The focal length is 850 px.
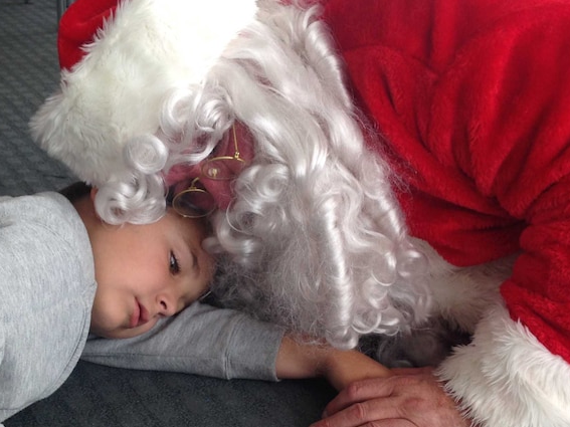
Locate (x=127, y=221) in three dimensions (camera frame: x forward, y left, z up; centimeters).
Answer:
(87, 16, -1)

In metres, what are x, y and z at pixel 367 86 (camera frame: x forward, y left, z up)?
(0.87, -0.08, 0.13)

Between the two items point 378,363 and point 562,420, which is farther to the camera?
point 378,363

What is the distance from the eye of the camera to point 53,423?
851 millimetres

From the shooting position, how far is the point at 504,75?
81 centimetres

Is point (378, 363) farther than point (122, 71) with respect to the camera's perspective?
Yes

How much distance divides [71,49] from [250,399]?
1.37ft

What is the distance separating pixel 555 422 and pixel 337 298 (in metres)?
0.24

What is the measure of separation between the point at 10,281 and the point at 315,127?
0.33 metres

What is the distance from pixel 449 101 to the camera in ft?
2.69

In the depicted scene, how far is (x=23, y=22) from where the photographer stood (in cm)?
227

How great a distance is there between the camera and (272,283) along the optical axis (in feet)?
3.02

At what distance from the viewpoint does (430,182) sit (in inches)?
34.1

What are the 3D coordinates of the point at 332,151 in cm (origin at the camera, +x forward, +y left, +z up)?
(86, -5, 6)

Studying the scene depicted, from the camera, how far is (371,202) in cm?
88

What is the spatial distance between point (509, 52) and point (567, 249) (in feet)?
0.63

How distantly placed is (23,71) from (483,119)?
1.34m

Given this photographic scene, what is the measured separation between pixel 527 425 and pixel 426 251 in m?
0.22

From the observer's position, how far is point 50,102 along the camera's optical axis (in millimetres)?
857

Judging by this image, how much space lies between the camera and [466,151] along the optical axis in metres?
0.83
